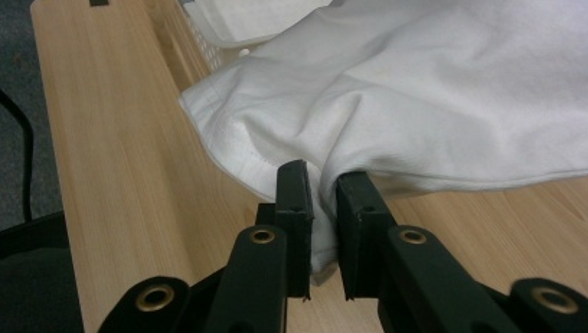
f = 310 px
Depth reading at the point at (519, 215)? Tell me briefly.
About 11.4 in.

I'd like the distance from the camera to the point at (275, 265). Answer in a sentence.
It's about 2.4 in away.

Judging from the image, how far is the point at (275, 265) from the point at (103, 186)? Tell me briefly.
Around 9.7 in, point to point.

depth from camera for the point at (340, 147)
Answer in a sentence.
That's 3.9 in.

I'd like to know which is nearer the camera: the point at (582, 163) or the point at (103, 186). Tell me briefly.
Closer: the point at (582, 163)

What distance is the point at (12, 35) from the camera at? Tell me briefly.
Around 44.8 in.

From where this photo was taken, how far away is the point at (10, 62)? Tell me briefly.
Maybe 42.3 in.

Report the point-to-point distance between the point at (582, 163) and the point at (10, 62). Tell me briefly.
Roughly 59.0 in.

